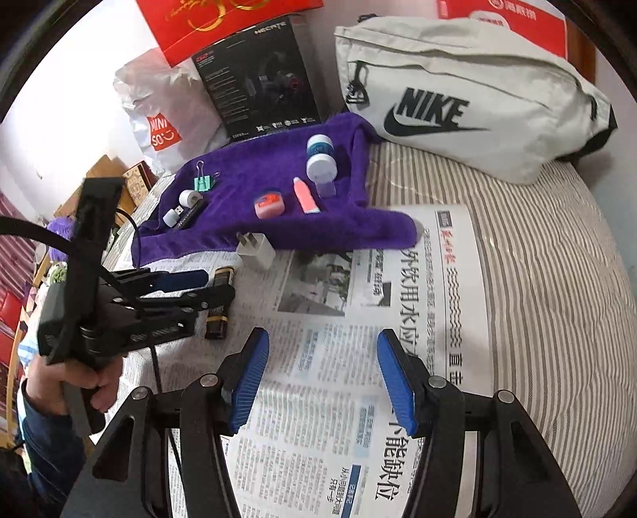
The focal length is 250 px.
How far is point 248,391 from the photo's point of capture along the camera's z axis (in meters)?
0.083

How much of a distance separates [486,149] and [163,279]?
1.242 ft

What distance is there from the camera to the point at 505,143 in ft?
0.636

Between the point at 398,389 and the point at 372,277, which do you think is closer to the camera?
the point at 398,389

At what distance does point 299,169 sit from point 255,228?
0.137 meters

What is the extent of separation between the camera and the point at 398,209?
0.788ft

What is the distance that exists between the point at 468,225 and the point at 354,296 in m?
0.126

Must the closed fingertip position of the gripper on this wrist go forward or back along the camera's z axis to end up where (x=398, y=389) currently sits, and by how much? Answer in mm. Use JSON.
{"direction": "back", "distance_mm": 46}

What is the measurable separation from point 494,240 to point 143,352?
1.283 feet

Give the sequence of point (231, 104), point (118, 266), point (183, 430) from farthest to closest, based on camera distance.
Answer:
point (231, 104), point (118, 266), point (183, 430)

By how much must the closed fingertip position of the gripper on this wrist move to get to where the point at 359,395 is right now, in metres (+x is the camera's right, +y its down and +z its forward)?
(0.023, 0.049, 0.024)

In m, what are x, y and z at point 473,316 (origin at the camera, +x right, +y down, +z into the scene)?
(0.116, 0.035, 0.162)

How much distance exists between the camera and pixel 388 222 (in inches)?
7.88

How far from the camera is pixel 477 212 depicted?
217 millimetres

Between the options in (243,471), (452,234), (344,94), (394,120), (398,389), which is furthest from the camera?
(344,94)

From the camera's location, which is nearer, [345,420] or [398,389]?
[398,389]

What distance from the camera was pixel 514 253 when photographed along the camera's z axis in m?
0.183

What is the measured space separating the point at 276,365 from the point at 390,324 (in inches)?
3.73

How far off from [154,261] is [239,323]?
0.208 meters

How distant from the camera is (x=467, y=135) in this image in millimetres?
219

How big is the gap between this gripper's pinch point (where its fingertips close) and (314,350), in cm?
5.9

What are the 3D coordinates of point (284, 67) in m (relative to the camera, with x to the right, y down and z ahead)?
(-0.067, -0.350, 0.309)

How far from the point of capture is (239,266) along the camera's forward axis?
0.254 meters

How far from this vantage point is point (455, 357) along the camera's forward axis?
0.150m

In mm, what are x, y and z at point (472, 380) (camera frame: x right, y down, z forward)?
(104, 76, 136)

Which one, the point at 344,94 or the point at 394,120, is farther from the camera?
the point at 344,94

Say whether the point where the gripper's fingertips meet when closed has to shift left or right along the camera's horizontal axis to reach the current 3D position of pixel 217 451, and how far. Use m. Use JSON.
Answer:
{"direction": "left", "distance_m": 0.030}
